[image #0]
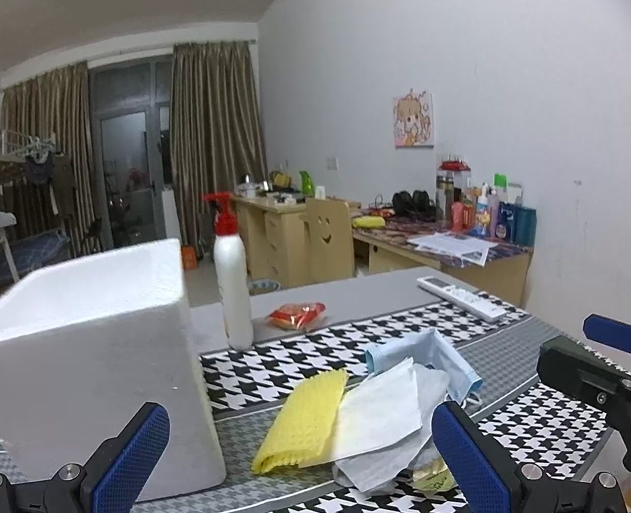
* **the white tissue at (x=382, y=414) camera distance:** 0.20 m
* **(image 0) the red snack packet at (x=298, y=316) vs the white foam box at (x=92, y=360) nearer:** The white foam box
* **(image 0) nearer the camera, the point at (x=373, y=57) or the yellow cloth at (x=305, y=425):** The yellow cloth at (x=305, y=425)
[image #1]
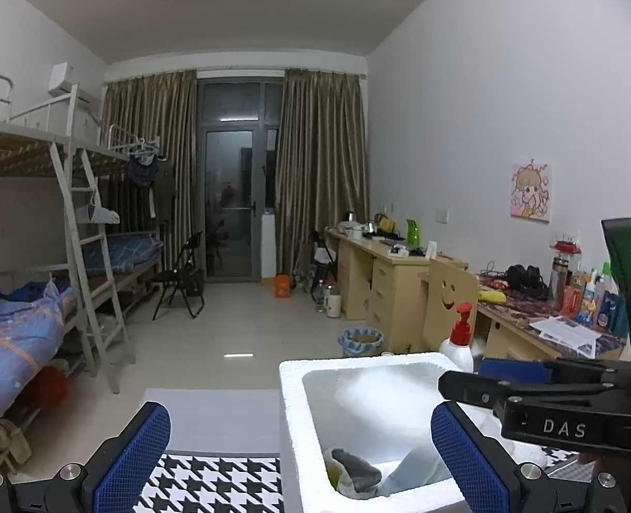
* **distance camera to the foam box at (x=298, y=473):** 0.15 m
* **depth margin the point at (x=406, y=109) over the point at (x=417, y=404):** 2.53 m
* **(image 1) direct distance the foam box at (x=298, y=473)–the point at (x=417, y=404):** 0.19 m
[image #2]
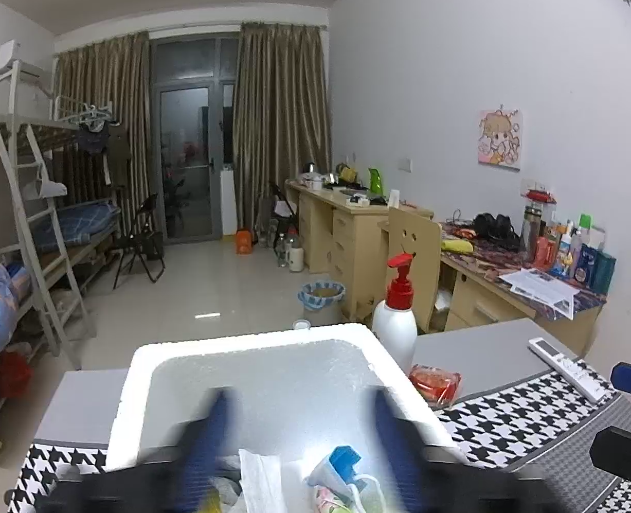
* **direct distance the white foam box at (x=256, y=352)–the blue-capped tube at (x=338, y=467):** 0.10 m
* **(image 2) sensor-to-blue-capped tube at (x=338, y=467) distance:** 0.18 m
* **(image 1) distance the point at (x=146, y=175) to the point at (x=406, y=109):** 2.50 m
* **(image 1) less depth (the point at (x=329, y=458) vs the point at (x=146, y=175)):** The point at (x=329, y=458)
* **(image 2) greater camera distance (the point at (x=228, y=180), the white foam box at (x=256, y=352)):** The point at (x=228, y=180)
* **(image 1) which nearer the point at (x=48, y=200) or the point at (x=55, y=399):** The point at (x=55, y=399)
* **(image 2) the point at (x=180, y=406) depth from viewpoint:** 0.19 m
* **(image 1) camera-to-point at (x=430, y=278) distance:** 1.40 m
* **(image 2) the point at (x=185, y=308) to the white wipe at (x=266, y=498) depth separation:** 1.95 m
